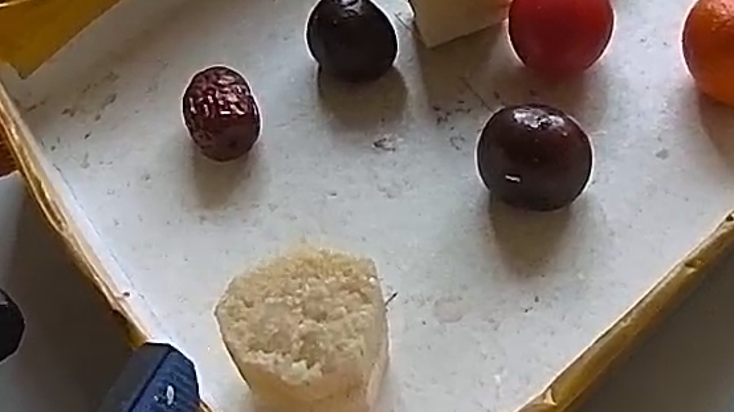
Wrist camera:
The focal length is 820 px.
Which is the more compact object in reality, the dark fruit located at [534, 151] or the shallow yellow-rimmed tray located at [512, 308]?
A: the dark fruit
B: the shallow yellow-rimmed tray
A

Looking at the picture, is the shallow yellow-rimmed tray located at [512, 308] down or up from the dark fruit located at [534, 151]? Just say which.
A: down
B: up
A

